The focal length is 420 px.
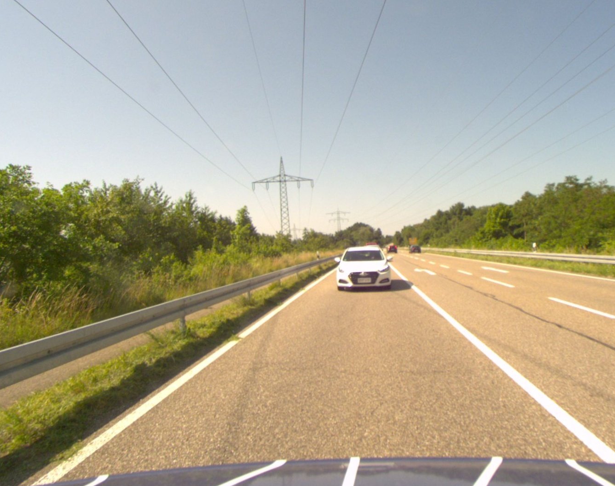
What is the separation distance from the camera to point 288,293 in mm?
14335

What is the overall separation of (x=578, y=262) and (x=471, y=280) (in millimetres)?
5963

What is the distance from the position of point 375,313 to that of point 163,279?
27.5 ft

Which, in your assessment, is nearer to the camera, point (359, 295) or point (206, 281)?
point (359, 295)

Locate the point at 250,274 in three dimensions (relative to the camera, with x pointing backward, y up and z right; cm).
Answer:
(-2333, -176, -289)

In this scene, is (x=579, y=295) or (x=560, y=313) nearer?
(x=560, y=313)

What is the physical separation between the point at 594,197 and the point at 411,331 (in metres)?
36.5

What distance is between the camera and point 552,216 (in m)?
36.0

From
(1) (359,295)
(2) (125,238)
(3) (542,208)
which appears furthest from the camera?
(3) (542,208)

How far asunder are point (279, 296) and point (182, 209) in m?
30.1

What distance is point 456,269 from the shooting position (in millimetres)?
22980

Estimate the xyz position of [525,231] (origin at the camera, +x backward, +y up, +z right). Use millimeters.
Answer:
(-50526, 1515, 28006)

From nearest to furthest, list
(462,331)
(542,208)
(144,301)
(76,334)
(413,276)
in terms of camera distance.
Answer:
(462,331) < (76,334) < (144,301) < (413,276) < (542,208)

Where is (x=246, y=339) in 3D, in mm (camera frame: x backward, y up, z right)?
(-7877, -1764, -1044)

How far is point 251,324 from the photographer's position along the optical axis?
927 cm

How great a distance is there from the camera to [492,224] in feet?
163

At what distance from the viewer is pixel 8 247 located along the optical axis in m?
11.3

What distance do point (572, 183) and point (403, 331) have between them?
130 ft

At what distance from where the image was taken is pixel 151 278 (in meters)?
16.6

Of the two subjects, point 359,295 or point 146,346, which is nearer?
point 146,346

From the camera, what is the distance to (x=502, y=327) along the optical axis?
24.6 ft

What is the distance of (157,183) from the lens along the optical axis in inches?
1437

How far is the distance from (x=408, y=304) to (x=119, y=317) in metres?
7.43
